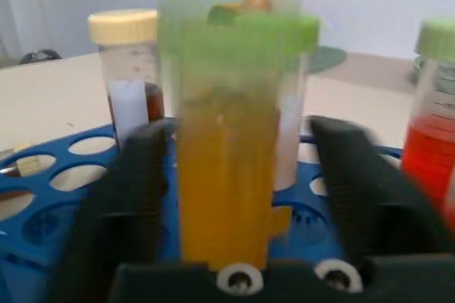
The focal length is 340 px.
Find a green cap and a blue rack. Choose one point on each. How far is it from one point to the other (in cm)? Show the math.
Green cap: at (451, 41), depth ≈ 10.7 cm
Blue rack: at (15, 240), depth ≈ 12.6 cm
Difference in the image plane ≈ 16.4 cm
Depth difference = 12.6 − 10.7 = 1.9 cm
Straight-line distance = √(difference in the image plane² + depth difference²) = √(16.4² + 1.9²) = 16.5 cm
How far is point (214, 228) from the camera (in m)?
0.099
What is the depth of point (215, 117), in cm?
8.4
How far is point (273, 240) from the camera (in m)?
0.137
